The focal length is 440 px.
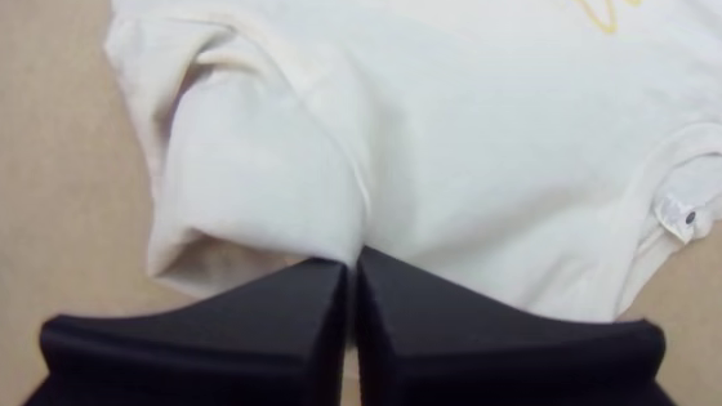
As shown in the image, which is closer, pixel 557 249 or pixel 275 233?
pixel 275 233

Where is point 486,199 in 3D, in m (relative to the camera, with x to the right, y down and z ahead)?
(0.048, -0.001, 0.166)

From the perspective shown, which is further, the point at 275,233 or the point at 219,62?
the point at 219,62

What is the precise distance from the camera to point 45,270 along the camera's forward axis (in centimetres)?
17.2

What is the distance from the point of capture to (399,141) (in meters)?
0.165

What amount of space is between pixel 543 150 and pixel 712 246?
0.125m

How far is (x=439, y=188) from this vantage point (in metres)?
0.165

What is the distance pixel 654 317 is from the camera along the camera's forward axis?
0.591 feet

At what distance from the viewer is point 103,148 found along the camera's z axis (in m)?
0.175

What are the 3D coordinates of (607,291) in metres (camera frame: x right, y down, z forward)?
(0.106, 0.042, 0.168)

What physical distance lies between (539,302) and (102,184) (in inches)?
7.61

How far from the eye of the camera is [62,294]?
172 mm

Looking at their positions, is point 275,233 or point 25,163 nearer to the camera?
point 275,233

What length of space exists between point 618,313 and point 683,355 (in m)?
0.064

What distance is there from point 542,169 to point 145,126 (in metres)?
0.157

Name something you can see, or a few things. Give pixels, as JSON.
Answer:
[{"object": "sleeve", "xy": [258, 150]}]

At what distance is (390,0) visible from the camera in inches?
6.90

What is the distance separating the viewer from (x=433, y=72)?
0.172 meters
